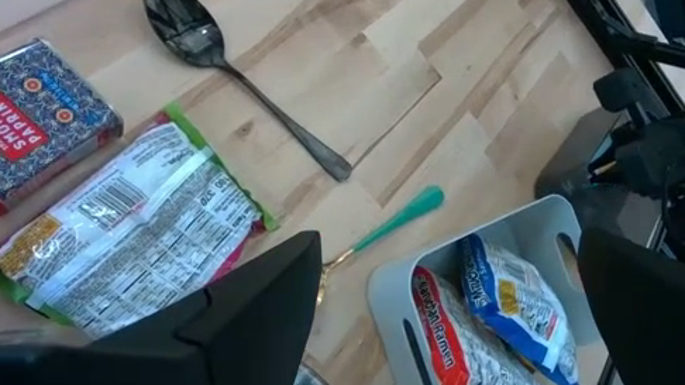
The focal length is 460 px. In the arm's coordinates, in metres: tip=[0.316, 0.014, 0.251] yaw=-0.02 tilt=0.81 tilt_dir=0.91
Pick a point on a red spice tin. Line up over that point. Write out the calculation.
Red spice tin: pixel (34, 119)
Where the gripper would land: (228, 279)
Gap right in the image ≈ -0.121 m
Gap up in the image ≈ 0.084 m
Image right, in the arm's axes = (cos(yaw), sin(yaw)) = (cos(-0.02), sin(-0.02)) = (1.000, -0.020)
Image up, in the arm's axes = (-sin(yaw), cos(yaw)) = (0.020, 1.000)
Move = gap right · image right + gap up · image up = -0.121 · (1.000, -0.020) + 0.084 · (0.020, 1.000) = (-0.119, 0.086) m
Goal = tip + move = (0.316, 0.014) + (-0.119, 0.086) = (0.197, 0.100) m
Length of the move = √((-0.119)² + 0.086²) = 0.147 m
Lined up before the move (within 0.02 m)? 0.147 ≥ 0.02, so no
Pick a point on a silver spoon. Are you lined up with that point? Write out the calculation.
Silver spoon: pixel (182, 21)
Where the gripper would land: (228, 279)
Gap right in the image ≈ -0.055 m
Gap up in the image ≈ 0.178 m
Image right, in the arm's axes = (cos(yaw), sin(yaw)) = (cos(-0.02), sin(-0.02)) = (1.000, -0.020)
Image up, in the arm's axes = (-sin(yaw), cos(yaw)) = (0.020, 1.000)
Move = gap right · image right + gap up · image up = -0.055 · (1.000, -0.020) + 0.178 · (0.020, 1.000) = (-0.051, 0.179) m
Goal = tip + move = (0.316, 0.014) + (-0.051, 0.179) = (0.265, 0.193) m
Length of the move = √((-0.051)² + 0.179²) = 0.186 m
Lined up (within 0.02 m)? 0.186 ≥ 0.02, so no
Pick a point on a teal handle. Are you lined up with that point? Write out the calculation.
Teal handle: pixel (426, 203)
Where the gripper would land: (228, 279)
Gap right in the image ≈ 0.170 m
Gap up in the image ≈ 0.072 m
Image right, in the arm's axes = (cos(yaw), sin(yaw)) = (cos(-0.02), sin(-0.02)) = (1.000, -0.020)
Image up, in the arm's axes = (-sin(yaw), cos(yaw)) = (0.020, 1.000)
Move = gap right · image right + gap up · image up = 0.170 · (1.000, -0.020) + 0.072 · (0.020, 1.000) = (0.171, 0.069) m
Goal = tip + move = (0.316, 0.014) + (0.171, 0.069) = (0.487, 0.083) m
Length of the move = √(0.171² + 0.069²) = 0.184 m
Lined up (within 0.02 m)? 0.184 ≥ 0.02, so no
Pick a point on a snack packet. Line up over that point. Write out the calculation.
Snack packet: pixel (510, 298)
Where the gripper would land: (228, 279)
Gap right in the image ≈ 0.188 m
Gap up in the image ≈ -0.013 m
Image right, in the arm's axes = (cos(yaw), sin(yaw)) = (cos(-0.02), sin(-0.02)) = (1.000, -0.020)
Image up, in the arm's axes = (-sin(yaw), cos(yaw)) = (0.020, 1.000)
Move = gap right · image right + gap up · image up = 0.188 · (1.000, -0.020) + (-0.013) · (0.020, 1.000) = (0.188, -0.017) m
Goal = tip + move = (0.316, 0.014) + (0.188, -0.017) = (0.504, -0.003) m
Length of the move = √(0.188² + (-0.017)²) = 0.189 m
Lined up before the move (within 0.02 m)? 0.189 ≥ 0.02, so no
